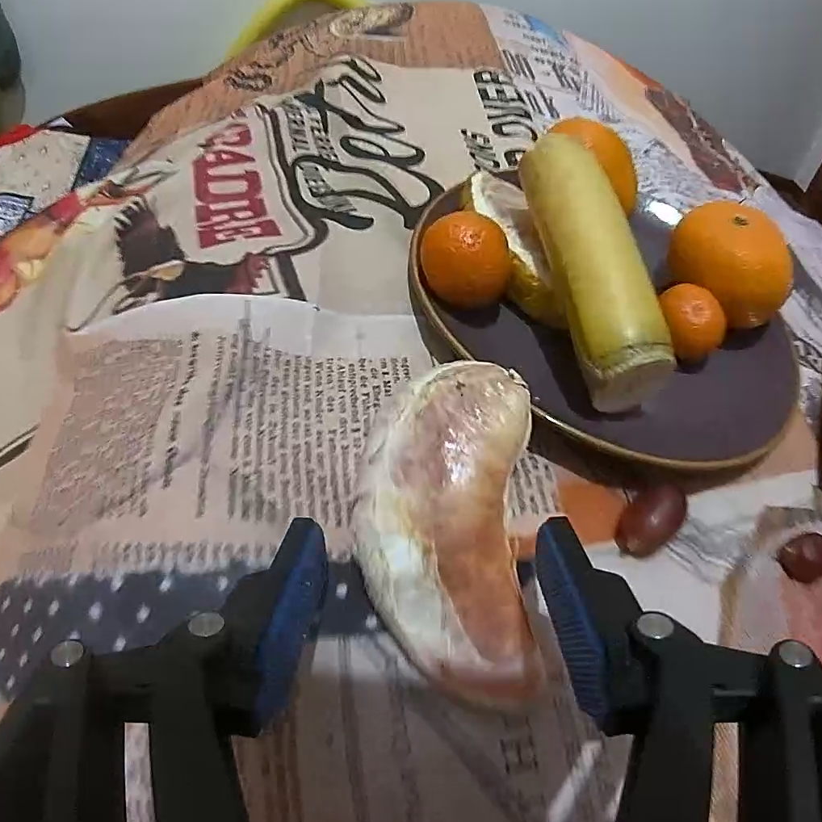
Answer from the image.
Seen from the camera, which is farther off, the newspaper-print cloth at 160,373 or the pale peeled fruit wedge at 442,449? -> the newspaper-print cloth
Depth estimate for the dark round plate, please. -> 188 mm
Across, is the pale peeled fruit wedge at 442,449 bigger than 90 mm? Yes or no? -> no
